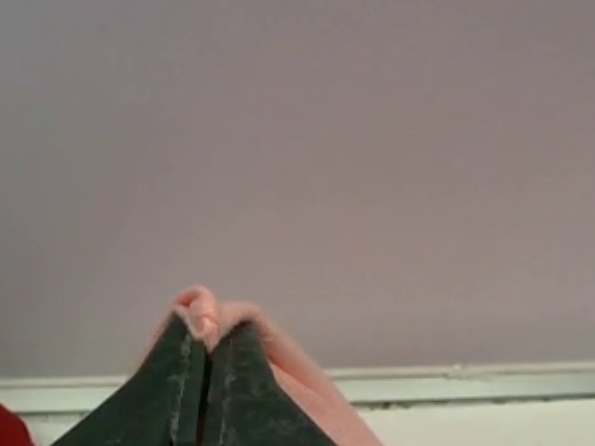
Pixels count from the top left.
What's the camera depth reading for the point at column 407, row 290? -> 0.580 m
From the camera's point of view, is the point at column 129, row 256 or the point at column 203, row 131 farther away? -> the point at column 129, row 256
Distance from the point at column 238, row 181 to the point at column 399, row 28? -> 0.134 m
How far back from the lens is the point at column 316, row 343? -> 0.629 m
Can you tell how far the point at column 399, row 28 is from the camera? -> 0.386 m
